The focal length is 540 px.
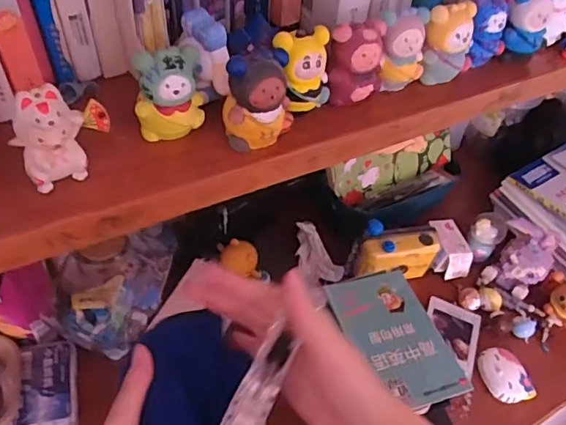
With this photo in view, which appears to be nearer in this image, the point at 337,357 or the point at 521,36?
the point at 337,357

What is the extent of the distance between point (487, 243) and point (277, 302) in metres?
0.489

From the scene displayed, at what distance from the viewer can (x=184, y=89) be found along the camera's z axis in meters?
0.293

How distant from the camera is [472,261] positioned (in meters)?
0.713

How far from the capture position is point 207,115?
1.047 ft

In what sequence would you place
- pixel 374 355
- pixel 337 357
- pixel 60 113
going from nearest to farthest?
pixel 60 113 < pixel 337 357 < pixel 374 355

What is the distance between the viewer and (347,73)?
34.0 centimetres

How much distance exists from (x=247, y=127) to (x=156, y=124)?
5.1cm

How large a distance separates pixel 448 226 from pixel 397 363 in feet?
0.879

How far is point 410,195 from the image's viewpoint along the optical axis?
0.727 metres

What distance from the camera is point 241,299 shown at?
0.339 metres

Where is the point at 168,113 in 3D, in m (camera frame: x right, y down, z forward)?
(-0.065, -0.056, 0.300)

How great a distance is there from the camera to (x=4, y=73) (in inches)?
11.25

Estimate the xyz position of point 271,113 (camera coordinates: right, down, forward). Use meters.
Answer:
(-0.007, -0.056, 0.304)

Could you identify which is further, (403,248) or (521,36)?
(403,248)

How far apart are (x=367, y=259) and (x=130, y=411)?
1.305 ft

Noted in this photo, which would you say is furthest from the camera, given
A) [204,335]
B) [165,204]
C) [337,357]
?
[204,335]

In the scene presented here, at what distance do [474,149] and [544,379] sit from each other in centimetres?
38.3

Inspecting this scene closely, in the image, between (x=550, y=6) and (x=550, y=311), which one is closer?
(x=550, y=6)

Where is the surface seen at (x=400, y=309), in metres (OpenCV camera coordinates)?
(0.124, 0.103, 0.574)

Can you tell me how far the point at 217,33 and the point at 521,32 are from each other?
23.8cm

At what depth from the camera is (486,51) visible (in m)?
0.401

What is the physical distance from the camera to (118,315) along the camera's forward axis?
21.46 inches
